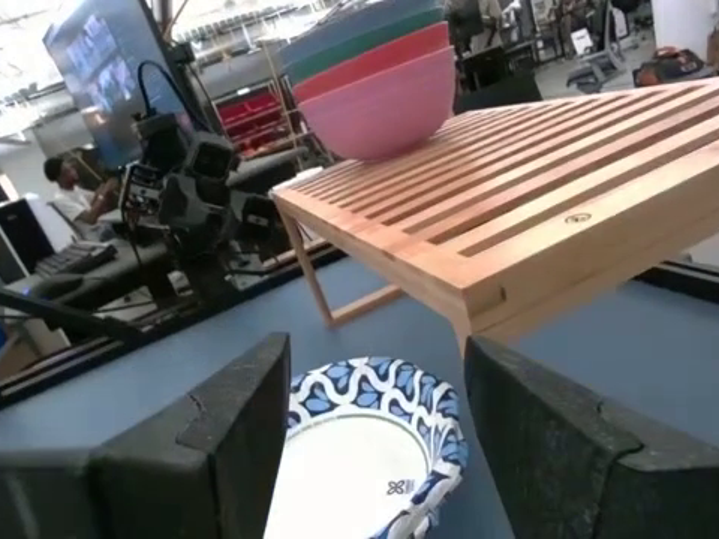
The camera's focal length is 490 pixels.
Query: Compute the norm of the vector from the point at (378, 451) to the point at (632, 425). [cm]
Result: 29.2 cm
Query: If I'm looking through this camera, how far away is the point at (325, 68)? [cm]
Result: 40.7 cm
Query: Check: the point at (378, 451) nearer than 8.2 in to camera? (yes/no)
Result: no
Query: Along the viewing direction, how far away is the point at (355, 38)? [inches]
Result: 15.4 in
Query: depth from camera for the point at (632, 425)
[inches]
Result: 2.6 in
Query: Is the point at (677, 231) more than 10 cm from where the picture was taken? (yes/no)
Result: yes
